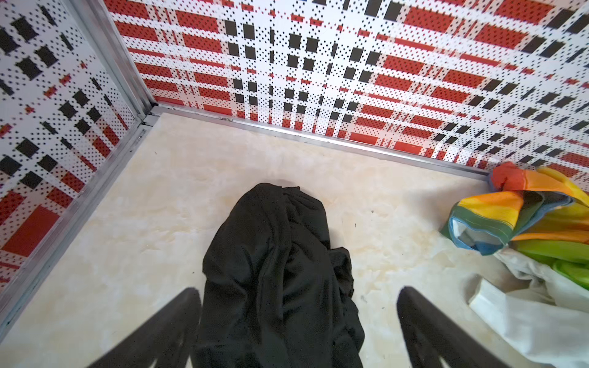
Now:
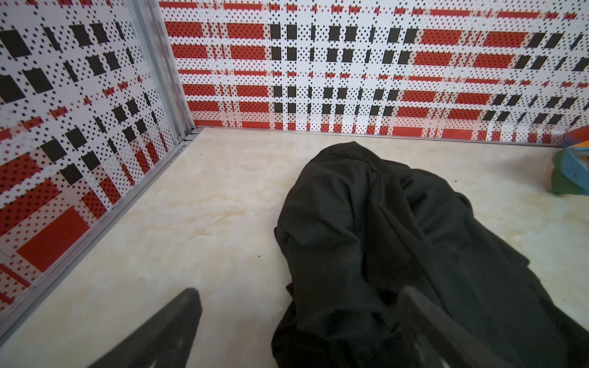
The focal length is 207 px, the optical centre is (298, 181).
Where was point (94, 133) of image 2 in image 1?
[45, 137]
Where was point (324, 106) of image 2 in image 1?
[285, 104]
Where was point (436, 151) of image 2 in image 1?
[373, 173]
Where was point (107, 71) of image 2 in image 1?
[43, 70]
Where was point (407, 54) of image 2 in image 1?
[369, 74]
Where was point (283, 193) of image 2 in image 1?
[223, 211]
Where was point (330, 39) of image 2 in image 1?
[291, 46]
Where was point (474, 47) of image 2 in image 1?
[434, 80]
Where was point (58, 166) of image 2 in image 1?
[17, 178]
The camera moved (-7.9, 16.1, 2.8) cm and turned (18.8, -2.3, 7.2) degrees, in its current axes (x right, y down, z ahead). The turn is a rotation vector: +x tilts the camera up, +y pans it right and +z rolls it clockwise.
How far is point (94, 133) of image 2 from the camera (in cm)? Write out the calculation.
Same point in image 1: (45, 137)
Lens distortion: small
With the camera's turn undone = (45, 137) rotated by (-18.8, 2.3, -7.2) degrees = (63, 236)
Shift in y = 236 - 133 = 103 px
Pixels from centre = 236 - 181 = 55 px
Depth = (focal length * move down - pixels from centre * move ahead) / shift = (207 * 16.1 - 55 * 2.8) / 103 = (3332.7 - 154) / 103 = 3178.7 / 103 = 30.9 cm
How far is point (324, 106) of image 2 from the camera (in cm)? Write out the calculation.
Same point in image 1: (285, 104)
Lens distortion: small
With the camera's turn undone = (285, 104) rotated by (-18.8, 2.3, -7.2) degrees = (289, 177)
Shift in y = 177 - 106 = 71 px
Pixels from centre = 177 - 181 = -4 px
Depth = (focal length * move down - pixels from centre * move ahead) / shift = (207 * 16.1 - (-4) * 2.8) / 71 = (3332.7 - (-11.2)) / 71 = 3343.9 / 71 = 47.1 cm
